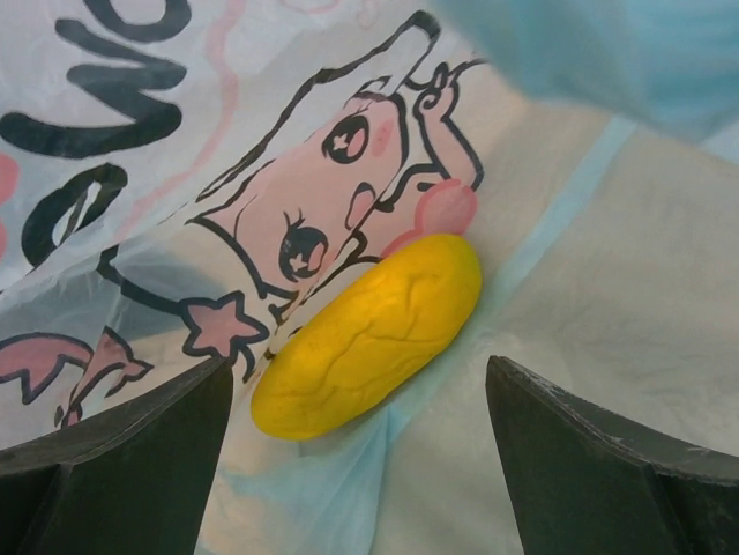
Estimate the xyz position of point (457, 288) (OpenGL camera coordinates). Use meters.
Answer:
(0.036, -0.005, -0.206)

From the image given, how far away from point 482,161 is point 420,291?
0.274 feet

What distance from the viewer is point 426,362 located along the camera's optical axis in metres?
0.216

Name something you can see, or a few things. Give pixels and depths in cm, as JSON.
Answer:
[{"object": "yellow oblong fruit", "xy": [368, 335], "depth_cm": 20.0}]

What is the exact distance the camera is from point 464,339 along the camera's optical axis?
0.220 meters

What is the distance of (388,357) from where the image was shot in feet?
0.670

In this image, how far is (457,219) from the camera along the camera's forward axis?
242mm

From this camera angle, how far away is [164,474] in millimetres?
96

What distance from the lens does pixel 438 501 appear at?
20.3 centimetres

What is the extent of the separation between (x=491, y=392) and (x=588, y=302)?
74mm

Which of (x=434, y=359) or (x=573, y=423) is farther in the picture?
(x=434, y=359)

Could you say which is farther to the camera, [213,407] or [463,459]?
[463,459]

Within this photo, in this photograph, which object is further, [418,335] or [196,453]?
[418,335]

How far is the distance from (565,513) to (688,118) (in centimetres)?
16.8

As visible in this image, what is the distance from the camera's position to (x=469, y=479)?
0.648 ft

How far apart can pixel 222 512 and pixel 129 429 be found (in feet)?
0.731

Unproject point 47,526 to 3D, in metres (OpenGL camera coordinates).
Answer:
(-0.040, -0.031, -0.060)

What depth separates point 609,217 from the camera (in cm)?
19.8
